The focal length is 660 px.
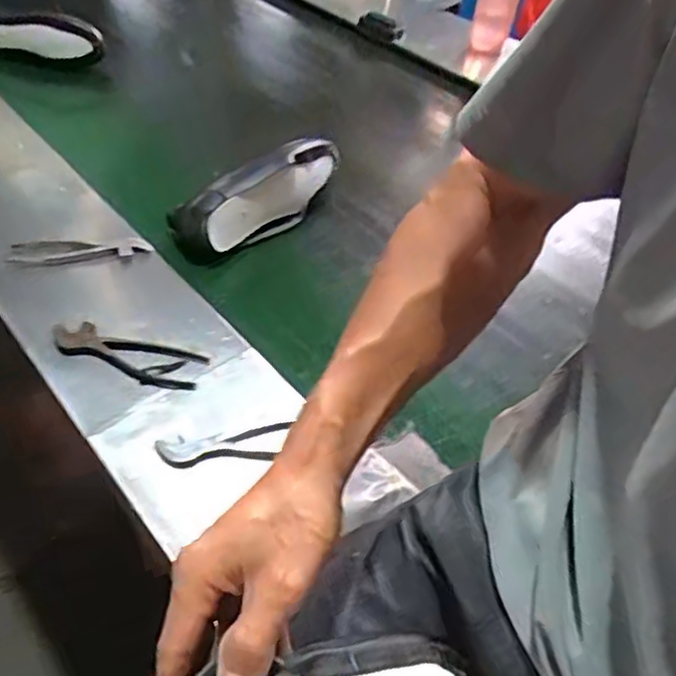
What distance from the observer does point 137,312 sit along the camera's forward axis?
821 millimetres

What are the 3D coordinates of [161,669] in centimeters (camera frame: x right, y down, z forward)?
(-9.1, 17.1, 33.0)

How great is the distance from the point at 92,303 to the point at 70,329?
0.048m

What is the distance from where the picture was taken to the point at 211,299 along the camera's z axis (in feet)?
2.934

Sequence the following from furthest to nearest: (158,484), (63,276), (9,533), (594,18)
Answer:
(9,533)
(63,276)
(158,484)
(594,18)

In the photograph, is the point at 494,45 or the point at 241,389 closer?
the point at 241,389

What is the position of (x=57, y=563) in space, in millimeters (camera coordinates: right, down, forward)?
(-575, 462, 1294)

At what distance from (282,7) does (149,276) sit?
0.895 metres

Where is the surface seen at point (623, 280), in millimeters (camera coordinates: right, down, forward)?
(129, -26, 318)

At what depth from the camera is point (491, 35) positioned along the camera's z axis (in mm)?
1417

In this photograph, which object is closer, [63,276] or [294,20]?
[63,276]

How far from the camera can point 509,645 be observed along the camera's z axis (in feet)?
1.228

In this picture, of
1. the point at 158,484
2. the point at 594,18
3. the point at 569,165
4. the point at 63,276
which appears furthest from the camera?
the point at 63,276

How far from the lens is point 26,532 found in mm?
1276

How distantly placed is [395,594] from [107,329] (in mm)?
508

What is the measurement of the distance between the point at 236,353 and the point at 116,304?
17.6 cm

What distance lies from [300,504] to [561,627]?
0.469ft

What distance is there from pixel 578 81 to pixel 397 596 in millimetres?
324

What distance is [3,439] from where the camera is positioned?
1.357 m

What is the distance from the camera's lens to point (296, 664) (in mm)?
349

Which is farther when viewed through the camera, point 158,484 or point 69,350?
point 69,350

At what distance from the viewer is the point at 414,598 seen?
1.451ft

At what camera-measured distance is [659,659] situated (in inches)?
12.04
